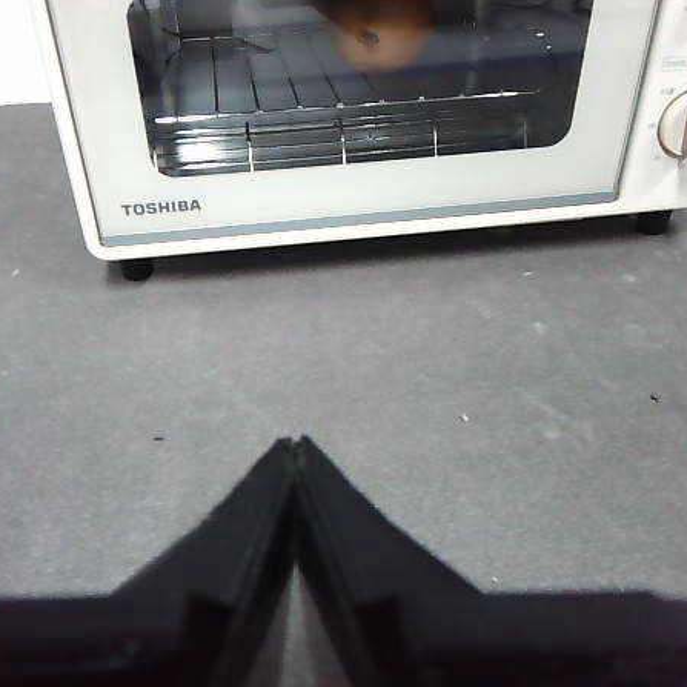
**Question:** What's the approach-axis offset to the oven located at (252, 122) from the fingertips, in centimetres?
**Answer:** roughly 26.4 cm

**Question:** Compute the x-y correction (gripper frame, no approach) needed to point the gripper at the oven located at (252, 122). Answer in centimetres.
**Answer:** 2.2 cm to the left / 4.0 cm up

